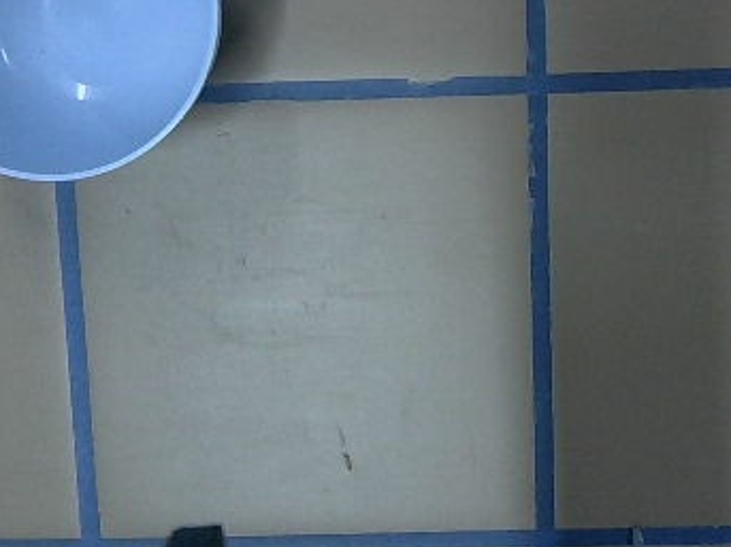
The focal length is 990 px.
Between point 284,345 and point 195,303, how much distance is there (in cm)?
5.1

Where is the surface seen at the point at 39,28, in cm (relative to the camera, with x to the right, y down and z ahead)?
(-15.9, -12.0, 48.9)

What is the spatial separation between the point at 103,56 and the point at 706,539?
1.299ft

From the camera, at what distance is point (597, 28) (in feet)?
1.550

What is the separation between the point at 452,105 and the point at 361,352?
0.136 m

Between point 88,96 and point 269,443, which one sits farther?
point 269,443

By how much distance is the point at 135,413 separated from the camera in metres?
0.537

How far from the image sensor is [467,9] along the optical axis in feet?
1.563

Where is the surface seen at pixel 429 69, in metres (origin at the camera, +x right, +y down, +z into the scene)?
(0.032, -0.102, 0.484)

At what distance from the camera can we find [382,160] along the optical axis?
496 mm

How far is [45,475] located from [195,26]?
25.4 centimetres

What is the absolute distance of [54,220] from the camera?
1.703ft

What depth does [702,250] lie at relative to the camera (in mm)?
490

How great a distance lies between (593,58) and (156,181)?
229 mm

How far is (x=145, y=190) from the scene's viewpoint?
1.677 feet

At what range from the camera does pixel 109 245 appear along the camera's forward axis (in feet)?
1.704

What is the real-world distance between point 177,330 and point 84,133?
0.114 meters

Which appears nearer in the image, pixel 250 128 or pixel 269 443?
pixel 250 128

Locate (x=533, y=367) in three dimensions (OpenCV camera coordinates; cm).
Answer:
(8.7, 4.8, 51.1)

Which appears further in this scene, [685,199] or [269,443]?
[269,443]

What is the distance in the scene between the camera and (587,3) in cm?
47.0
